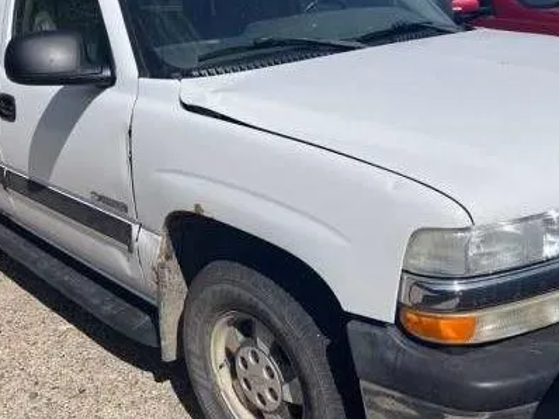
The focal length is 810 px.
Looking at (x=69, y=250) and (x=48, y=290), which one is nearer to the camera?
(x=69, y=250)

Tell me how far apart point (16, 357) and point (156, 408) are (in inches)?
36.7

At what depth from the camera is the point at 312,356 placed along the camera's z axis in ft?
8.04

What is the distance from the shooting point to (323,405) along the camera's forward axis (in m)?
2.48

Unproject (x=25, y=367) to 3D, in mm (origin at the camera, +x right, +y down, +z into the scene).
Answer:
(-1199, 746, 3863)

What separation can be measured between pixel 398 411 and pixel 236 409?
890mm

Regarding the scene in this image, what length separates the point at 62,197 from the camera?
3.55m

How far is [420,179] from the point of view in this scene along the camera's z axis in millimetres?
2140

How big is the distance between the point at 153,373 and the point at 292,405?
1156 millimetres

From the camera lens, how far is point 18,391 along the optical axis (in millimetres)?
3655

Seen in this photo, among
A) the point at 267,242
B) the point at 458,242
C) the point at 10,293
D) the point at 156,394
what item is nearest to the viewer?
the point at 458,242

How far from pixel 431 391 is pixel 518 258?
1.37 ft

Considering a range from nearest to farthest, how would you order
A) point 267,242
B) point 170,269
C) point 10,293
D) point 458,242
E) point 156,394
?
point 458,242
point 267,242
point 170,269
point 156,394
point 10,293

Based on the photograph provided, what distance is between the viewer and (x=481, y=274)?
83.5 inches

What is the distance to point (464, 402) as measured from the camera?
6.98ft

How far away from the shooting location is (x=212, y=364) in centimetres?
295

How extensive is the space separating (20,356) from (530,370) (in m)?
2.67

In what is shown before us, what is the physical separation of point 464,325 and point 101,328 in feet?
8.28

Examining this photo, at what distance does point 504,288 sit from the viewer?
2.12 m

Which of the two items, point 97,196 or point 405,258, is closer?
point 405,258

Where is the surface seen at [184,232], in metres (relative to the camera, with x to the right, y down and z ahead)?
(-0.34, 0.08, 2.92)

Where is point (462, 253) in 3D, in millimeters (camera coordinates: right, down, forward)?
(470, 113, 2094)

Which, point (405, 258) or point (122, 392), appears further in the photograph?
point (122, 392)
